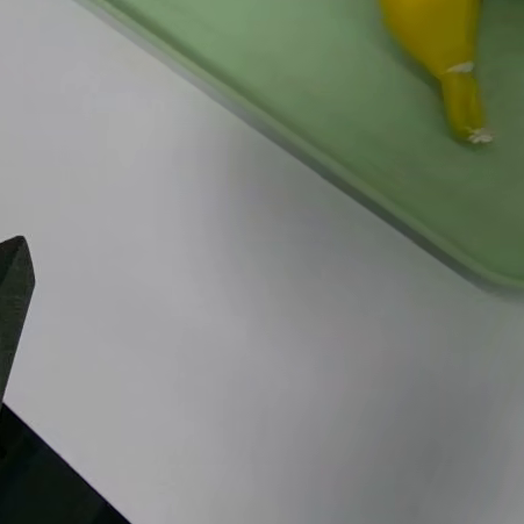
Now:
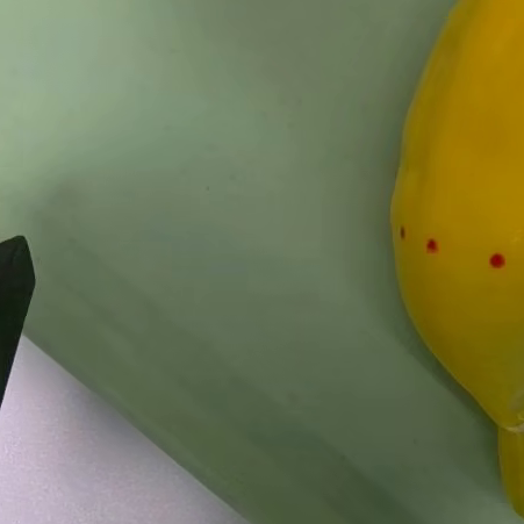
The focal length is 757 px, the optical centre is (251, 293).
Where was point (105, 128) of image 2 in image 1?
out of view
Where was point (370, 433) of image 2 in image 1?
[372, 108]
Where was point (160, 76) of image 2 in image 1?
out of view
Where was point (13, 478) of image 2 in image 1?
[171, 161]
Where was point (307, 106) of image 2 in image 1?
out of view
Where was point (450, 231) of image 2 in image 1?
out of view
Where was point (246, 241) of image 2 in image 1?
[299, 8]
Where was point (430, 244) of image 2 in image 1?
out of view
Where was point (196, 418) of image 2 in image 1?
[274, 112]
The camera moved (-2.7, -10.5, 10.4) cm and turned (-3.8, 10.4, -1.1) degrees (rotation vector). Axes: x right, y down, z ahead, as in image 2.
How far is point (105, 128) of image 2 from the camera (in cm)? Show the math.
Match in image 1: out of view, so can't triangulate
Estimated depth ≈ 15.1 cm
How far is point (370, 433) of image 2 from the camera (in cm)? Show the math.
Match in image 1: (372, 108)
Lens distortion: small
Corrected for the turn = (372, 108) rotated by (3.8, -10.4, 1.1) degrees = (238, 58)
Shift in y = 58 − 433 = -375 px
Pixels from centre = 58 − 293 = -235 px
Depth = (focal length × move down − pixels from centre × move ahead) ÷ shift = (757 × (-10.5) − (-235) × 10.4) ÷ (-375) = (-7948.5 − (-2444)) ÷ (-375) = -5504.5 ÷ (-375) = 14.7 cm
